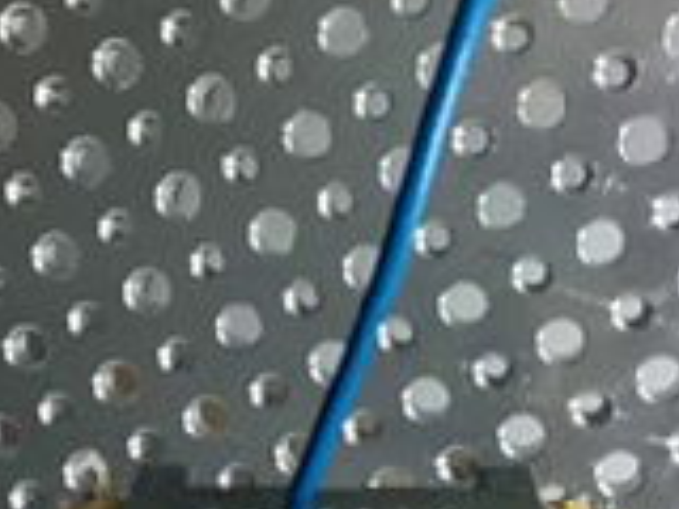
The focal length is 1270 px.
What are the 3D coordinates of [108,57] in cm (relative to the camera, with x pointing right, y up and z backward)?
(-4.5, 3.8, -25.2)

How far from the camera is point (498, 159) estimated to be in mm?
245

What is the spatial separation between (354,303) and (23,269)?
68mm

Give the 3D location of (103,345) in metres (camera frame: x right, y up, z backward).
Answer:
(-0.048, -0.018, -0.257)

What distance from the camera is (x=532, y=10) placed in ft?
0.793

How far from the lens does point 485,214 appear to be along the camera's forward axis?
24.6cm

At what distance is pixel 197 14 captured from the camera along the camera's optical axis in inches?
9.82

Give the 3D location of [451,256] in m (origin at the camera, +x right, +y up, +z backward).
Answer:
(0.022, 0.000, -0.247)

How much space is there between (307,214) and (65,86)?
54 mm

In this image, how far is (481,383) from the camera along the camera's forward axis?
249 mm

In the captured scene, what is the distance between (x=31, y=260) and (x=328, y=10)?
0.077 metres

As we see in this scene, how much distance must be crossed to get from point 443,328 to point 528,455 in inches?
1.19

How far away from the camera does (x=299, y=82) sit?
248 millimetres

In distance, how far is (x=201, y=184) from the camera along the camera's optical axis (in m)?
0.252

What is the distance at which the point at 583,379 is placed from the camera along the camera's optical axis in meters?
0.246

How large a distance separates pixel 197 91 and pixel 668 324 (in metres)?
0.101

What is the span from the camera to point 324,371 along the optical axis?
0.826 ft

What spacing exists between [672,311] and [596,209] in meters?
0.024
